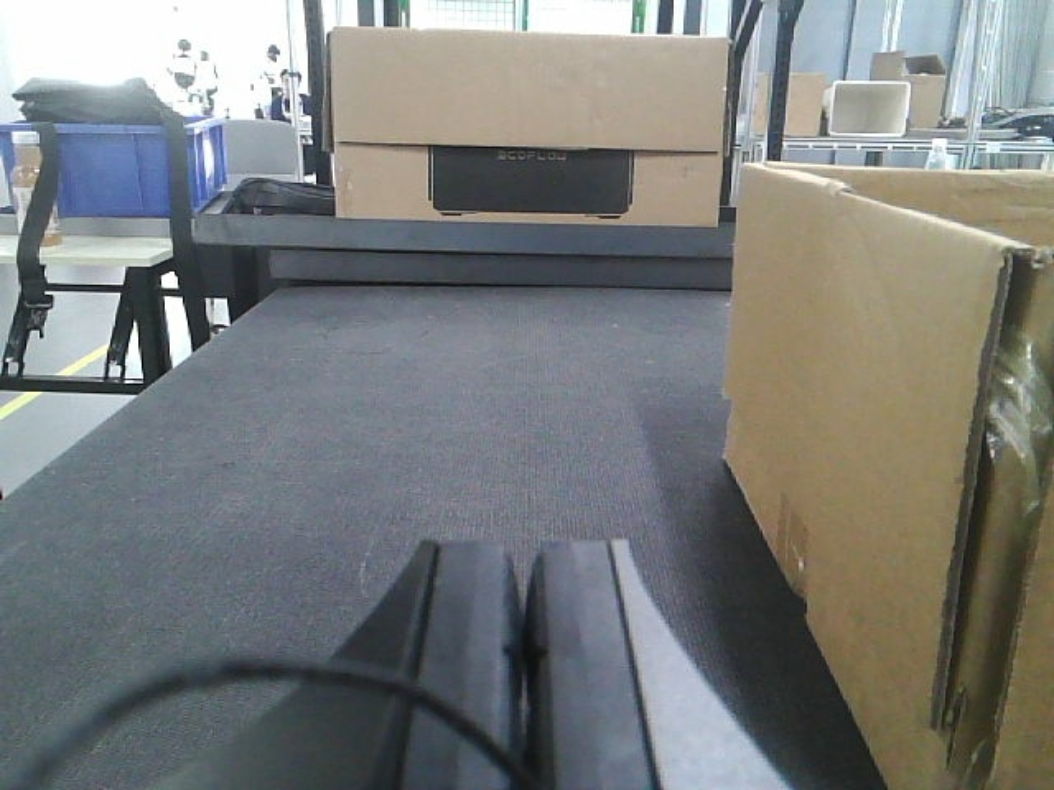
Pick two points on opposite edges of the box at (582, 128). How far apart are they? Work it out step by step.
Real size ~ 45.7 cm
Endpoints: (331, 122), (721, 132)
Size in pixels = sqrt((721 - 331)**2 + (132 - 122)**2) = 390 px
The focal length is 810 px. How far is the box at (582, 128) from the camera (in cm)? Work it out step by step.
Distance from the camera = focal length * real size / size in pixels = 810 * 45.7 / 390 = 94.9 cm
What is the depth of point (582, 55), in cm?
93.5
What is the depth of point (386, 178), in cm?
95.3
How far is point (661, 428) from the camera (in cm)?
58.9
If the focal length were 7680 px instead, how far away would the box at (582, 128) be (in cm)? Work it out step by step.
Distance from the camera = focal length * real size / size in pixels = 7680 * 45.7 / 390 = 899.9 cm
